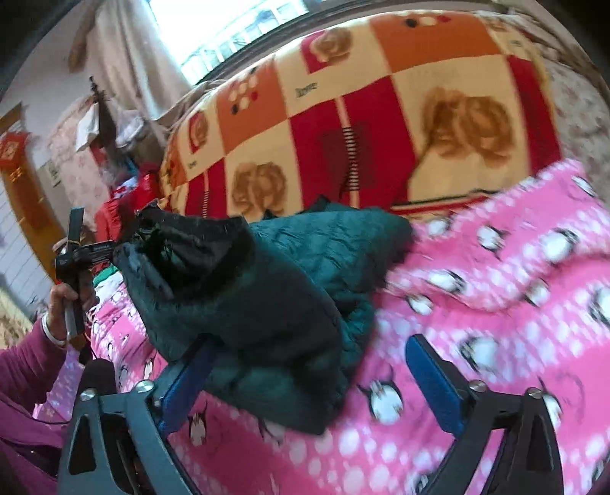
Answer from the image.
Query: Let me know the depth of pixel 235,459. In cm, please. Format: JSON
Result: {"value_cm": 17.8}
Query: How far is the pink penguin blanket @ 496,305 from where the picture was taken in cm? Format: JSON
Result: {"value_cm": 21.7}
